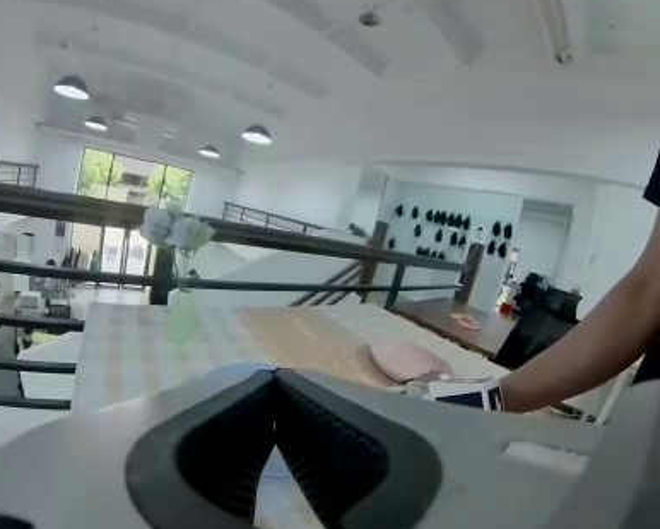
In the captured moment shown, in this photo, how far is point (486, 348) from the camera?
3.770 ft

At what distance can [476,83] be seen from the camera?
274.1 centimetres

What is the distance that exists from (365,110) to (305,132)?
135.0 cm

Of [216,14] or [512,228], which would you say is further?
[512,228]

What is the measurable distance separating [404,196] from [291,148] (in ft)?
8.16

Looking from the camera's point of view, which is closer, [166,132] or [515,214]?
[515,214]

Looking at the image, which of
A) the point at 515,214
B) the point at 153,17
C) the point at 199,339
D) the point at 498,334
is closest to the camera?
the point at 199,339

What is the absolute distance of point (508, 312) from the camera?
4.93 m

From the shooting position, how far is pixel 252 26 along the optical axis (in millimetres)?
2479

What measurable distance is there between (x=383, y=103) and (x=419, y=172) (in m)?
1.40

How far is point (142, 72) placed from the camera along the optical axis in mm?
3003

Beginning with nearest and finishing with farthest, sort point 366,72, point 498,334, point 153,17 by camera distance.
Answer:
point 498,334
point 153,17
point 366,72

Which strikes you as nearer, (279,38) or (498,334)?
(498,334)

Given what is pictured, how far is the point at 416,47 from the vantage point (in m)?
2.64

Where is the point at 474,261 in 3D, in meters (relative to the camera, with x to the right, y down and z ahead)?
(1.580, -0.017, 2.760)

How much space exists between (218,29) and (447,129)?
3.38m

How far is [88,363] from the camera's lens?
330 mm

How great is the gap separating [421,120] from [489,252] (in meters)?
2.37

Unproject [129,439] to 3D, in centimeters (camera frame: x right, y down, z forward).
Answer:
(-4.9, 4.8, 4.8)

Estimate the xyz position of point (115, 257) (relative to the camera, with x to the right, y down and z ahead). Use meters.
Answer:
(-4.649, -0.062, 4.465)

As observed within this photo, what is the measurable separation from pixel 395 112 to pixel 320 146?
4.963ft

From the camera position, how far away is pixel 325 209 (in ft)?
15.26

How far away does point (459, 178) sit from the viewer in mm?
4199
